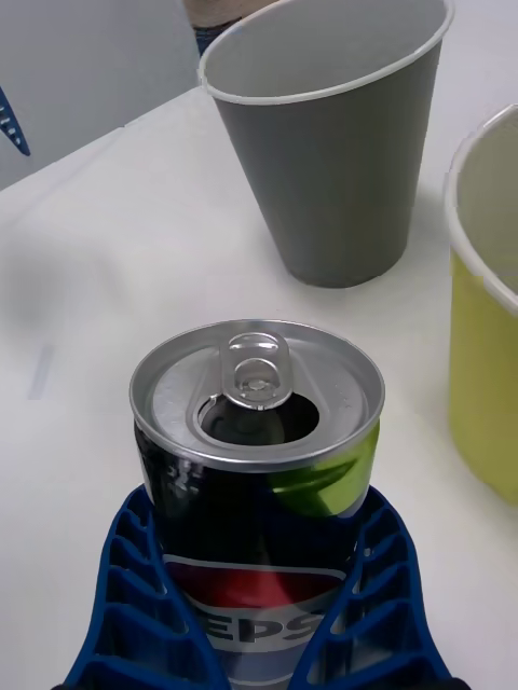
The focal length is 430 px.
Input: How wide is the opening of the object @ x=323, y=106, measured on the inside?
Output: 0.188 metres
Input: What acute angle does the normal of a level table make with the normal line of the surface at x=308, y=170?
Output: 80 deg
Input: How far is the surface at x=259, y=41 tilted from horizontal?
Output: 76 deg
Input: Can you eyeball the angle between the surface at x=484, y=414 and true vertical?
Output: 9 deg
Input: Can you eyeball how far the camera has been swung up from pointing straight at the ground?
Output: 38 deg
